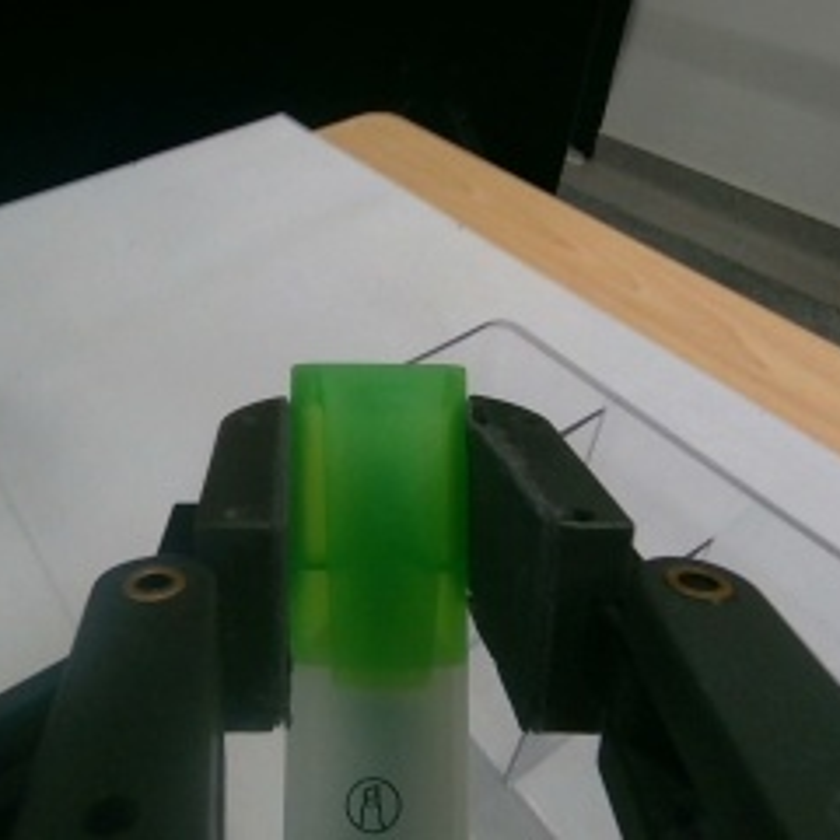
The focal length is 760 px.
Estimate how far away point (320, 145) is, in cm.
54.3
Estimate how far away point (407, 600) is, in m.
0.077
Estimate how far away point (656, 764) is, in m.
0.062
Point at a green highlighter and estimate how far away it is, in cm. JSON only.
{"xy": [376, 736], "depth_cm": 7.4}
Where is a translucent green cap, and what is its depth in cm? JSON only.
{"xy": [376, 411], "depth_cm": 8.4}
